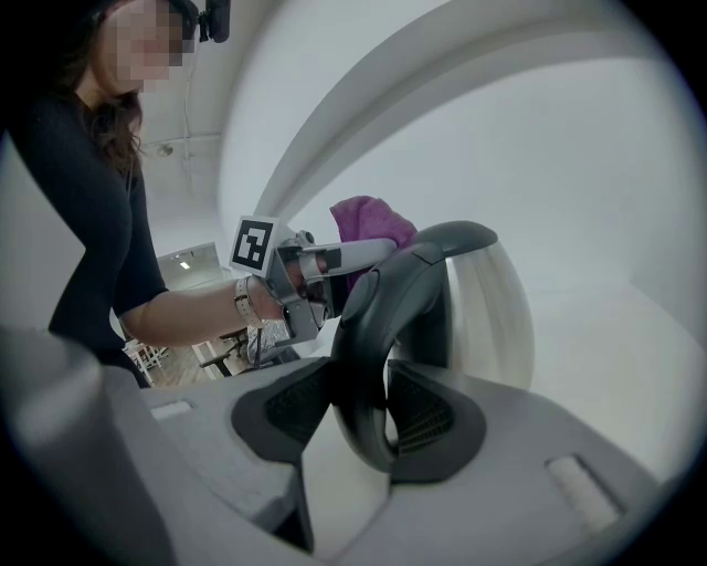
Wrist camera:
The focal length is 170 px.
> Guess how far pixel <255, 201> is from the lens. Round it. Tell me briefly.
Seen from the camera, pixel <255, 201> lies at a depth of 86 cm.
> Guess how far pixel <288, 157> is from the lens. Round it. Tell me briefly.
Seen from the camera, pixel <288, 157> lies at a depth of 56 cm.
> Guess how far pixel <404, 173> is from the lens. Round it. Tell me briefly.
Seen from the camera, pixel <404, 173> lies at a depth of 44 cm.
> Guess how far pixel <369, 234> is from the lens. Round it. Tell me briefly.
Seen from the camera, pixel <369, 234> lies at a depth of 18 cm.
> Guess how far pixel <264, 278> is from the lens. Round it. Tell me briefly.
Seen from the camera, pixel <264, 278> lies at a depth of 15 cm.
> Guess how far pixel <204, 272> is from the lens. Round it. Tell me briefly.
Seen from the camera, pixel <204, 272> lies at a depth of 433 cm.
